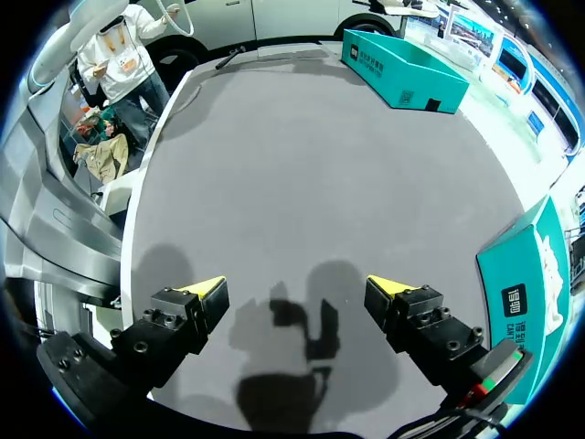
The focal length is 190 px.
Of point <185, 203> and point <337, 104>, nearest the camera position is point <185, 203>.
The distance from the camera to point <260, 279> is 24.1 cm.
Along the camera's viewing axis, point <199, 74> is 58.7 cm out.
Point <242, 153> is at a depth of 34.3 cm.
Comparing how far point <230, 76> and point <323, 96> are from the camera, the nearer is point <323, 96>.
